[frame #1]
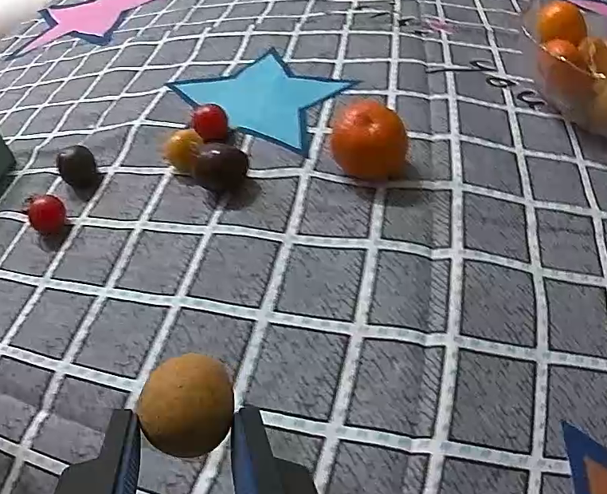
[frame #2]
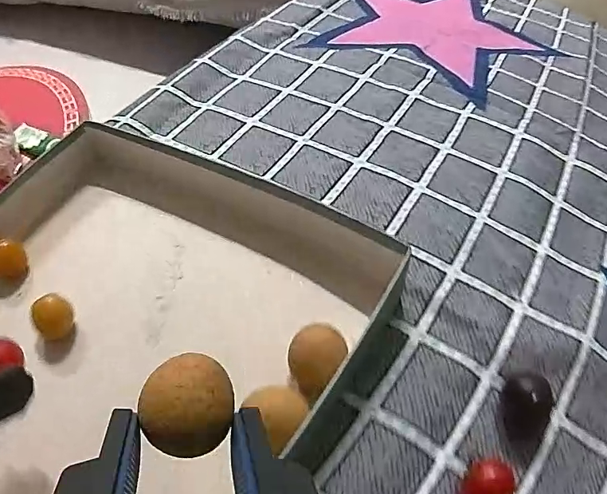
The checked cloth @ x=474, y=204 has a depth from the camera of 26.8 cm.
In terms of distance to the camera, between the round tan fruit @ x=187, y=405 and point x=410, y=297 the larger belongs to point x=410, y=297.
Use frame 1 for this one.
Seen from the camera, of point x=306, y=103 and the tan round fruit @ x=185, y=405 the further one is point x=306, y=103.
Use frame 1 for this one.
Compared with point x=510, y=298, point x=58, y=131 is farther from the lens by 12.7 cm.
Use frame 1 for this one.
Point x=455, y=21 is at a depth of 37.2 cm.
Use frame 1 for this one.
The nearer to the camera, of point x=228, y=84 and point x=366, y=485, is point x=366, y=485.
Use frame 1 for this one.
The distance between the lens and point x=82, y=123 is 32.1 cm.
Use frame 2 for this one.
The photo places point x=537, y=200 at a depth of 27.0 cm.
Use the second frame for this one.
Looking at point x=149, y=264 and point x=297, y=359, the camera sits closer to point x=297, y=359.
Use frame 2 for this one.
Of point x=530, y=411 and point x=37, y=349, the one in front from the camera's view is point x=530, y=411.
